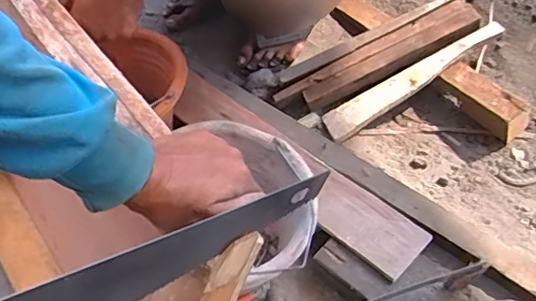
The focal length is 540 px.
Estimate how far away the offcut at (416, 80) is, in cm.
96.2
